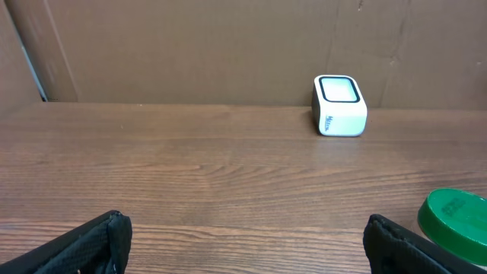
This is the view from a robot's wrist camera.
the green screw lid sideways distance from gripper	18.2 centimeters right
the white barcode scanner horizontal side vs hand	right
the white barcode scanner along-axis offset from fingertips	37.9 centimeters
